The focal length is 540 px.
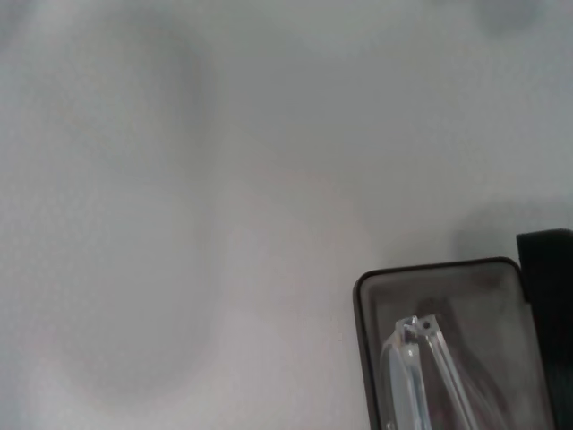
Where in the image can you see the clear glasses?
[416, 354]

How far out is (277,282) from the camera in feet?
0.768

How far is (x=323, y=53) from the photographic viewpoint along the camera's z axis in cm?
25.9

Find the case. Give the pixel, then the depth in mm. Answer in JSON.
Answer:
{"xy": [360, 296], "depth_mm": 217}

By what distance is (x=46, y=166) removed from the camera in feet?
0.817

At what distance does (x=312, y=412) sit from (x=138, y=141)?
14.2 centimetres

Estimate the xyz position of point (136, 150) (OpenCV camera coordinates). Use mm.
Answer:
(-72, -31, 250)

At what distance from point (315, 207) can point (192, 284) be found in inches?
2.50

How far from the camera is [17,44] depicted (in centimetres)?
26.3

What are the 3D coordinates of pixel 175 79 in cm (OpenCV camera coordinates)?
(-5.5, -6.5, 25.8)

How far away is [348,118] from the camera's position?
25.2cm

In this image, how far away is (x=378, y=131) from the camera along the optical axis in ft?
0.820

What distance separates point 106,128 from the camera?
0.253 meters

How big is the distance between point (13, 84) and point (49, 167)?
0.046 meters

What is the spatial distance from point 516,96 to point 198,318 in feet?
0.574

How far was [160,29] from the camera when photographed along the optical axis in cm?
26.4
